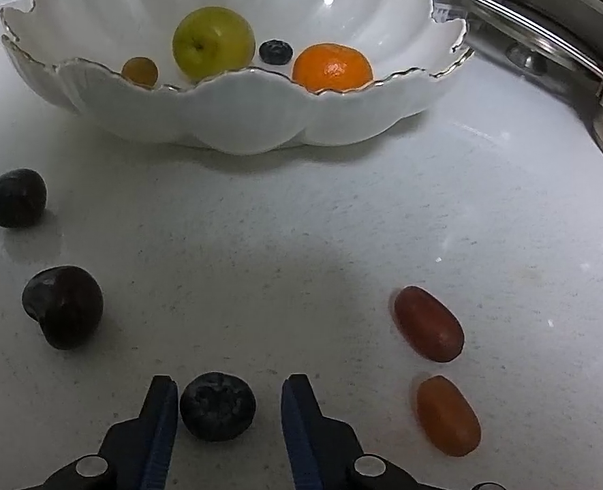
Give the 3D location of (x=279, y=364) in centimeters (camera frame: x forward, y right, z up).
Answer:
(14.0, -0.7, -4.1)

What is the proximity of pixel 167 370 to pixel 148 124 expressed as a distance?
9.8 cm

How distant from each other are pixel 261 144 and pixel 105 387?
11.4cm

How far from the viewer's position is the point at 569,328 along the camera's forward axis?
0.571 ft

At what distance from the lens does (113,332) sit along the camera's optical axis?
13.6 centimetres

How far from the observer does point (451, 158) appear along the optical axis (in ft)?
0.798

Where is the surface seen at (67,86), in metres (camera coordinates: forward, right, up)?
(0.138, -0.089, 0.065)

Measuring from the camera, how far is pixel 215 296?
154 mm

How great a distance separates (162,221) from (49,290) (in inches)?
2.53

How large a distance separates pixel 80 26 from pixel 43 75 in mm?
136

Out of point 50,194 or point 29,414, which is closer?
point 29,414

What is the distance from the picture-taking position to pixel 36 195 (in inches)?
5.99

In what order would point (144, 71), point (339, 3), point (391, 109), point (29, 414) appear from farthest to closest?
1. point (339, 3)
2. point (144, 71)
3. point (391, 109)
4. point (29, 414)

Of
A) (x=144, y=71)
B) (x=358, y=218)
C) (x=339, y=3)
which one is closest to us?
(x=358, y=218)

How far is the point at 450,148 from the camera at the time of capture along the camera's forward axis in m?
0.251

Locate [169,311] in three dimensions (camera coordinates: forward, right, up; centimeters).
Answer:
(14.6, -4.8, -2.4)

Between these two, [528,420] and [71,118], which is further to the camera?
[71,118]

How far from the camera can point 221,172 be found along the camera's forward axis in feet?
0.656

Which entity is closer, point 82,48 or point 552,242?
point 552,242

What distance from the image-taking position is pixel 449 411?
0.125 meters

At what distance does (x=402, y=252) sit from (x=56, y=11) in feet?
0.881

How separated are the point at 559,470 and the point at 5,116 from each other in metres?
0.355

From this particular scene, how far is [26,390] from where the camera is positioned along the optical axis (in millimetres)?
114
